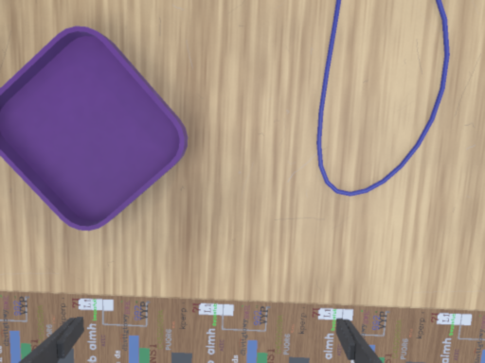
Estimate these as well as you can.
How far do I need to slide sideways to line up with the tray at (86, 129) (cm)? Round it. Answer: left: 9
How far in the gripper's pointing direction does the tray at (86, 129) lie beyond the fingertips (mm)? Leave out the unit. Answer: 119
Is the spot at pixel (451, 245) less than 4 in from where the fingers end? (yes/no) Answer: No.
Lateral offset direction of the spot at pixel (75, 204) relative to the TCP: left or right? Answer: left
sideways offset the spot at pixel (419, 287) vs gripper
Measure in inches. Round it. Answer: right: 5
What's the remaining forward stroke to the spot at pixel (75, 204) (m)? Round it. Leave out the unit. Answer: 0.12
